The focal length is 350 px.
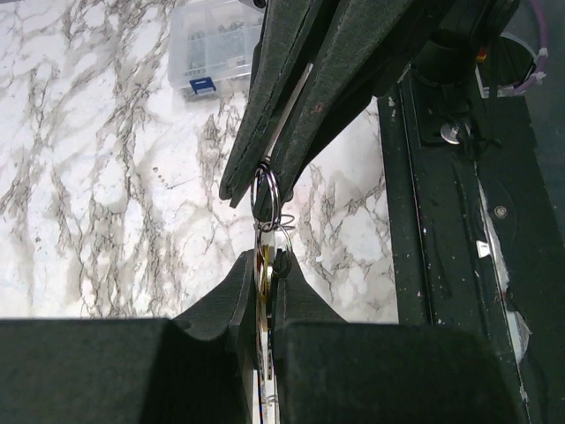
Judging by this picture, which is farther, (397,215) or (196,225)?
(196,225)

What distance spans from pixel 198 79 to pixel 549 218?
1.327ft

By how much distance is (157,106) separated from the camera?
46.6 cm

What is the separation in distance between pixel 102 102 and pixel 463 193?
1.579 feet

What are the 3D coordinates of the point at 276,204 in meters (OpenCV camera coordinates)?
(-0.003, -0.004, 0.110)

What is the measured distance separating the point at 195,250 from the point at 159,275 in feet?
0.15

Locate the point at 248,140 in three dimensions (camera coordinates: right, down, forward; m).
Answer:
(-0.011, -0.023, 0.105)

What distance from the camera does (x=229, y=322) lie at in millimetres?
74

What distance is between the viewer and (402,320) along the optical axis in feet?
1.06

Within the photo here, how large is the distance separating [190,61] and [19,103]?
0.29 metres

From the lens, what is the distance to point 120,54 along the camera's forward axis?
51.7 centimetres

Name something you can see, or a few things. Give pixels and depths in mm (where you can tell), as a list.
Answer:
- black mounting rail (441, 221): 348 mm
- key (262, 265): 118 mm
- clear plastic box (212, 49)
- thin grey keyring (265, 193)

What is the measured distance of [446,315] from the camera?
316 millimetres

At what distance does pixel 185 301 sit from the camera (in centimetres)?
35.9

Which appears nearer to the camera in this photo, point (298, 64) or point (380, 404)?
point (380, 404)

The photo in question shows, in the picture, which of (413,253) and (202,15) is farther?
(202,15)

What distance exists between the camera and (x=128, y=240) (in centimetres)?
39.7

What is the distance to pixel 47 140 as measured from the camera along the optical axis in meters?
0.48
